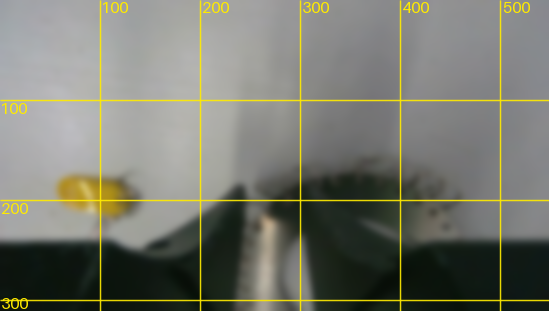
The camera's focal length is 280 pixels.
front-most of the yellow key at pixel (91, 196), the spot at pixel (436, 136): the spot at pixel (436, 136)
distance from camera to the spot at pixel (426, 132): 14.9 cm
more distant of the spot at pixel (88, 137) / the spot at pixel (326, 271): the spot at pixel (88, 137)
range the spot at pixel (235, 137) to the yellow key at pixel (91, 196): 10.1 cm
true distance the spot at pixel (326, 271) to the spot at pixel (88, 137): 16.3 cm
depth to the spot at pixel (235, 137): 16.1 cm
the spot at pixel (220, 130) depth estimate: 16.1 cm
